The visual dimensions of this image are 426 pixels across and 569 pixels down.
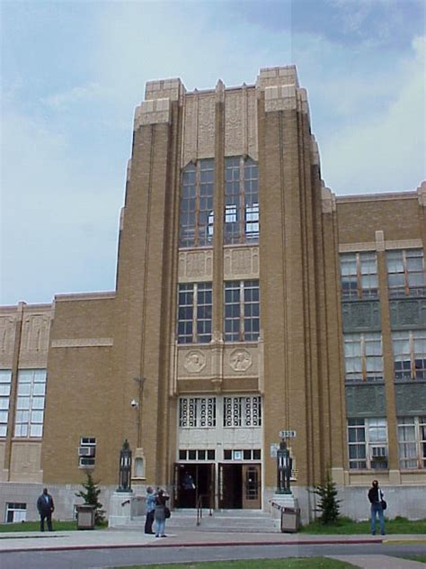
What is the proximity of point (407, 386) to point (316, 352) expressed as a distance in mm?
4082

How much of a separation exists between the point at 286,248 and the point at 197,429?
353 inches

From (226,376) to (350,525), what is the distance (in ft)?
26.8

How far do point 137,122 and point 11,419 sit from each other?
1602 centimetres

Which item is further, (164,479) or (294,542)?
(164,479)

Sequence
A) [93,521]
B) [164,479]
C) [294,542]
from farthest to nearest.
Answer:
[164,479] → [93,521] → [294,542]

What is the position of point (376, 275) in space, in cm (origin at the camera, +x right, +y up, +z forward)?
(736, 39, 3256)

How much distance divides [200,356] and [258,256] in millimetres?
5316

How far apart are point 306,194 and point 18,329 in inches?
627

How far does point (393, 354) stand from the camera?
103 ft

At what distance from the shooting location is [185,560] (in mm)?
16016

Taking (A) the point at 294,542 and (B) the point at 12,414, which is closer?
(A) the point at 294,542

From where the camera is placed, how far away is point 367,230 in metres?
33.1

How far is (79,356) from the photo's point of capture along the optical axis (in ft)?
113

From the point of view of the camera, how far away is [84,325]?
115 feet

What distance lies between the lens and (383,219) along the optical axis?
3306 cm

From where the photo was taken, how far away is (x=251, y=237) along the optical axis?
3381cm

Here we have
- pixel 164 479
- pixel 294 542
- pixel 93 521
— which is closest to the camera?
pixel 294 542

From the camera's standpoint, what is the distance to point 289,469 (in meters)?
27.5

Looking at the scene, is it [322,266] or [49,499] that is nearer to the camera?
[49,499]

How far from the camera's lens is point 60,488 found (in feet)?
108

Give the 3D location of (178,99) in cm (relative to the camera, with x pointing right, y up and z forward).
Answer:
(-174, 929, 3631)

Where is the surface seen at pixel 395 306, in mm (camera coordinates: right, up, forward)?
(8083, -973, 31906)
